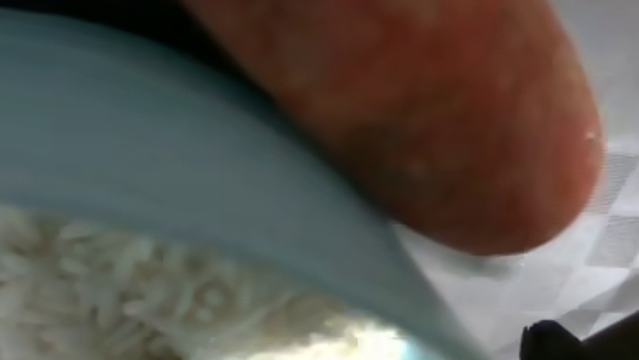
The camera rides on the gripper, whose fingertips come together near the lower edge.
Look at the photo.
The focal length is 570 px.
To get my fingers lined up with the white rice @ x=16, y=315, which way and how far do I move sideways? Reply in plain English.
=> Measured sideways from the fingers, the position of the white rice @ x=16, y=315 is 44 millimeters to the left.
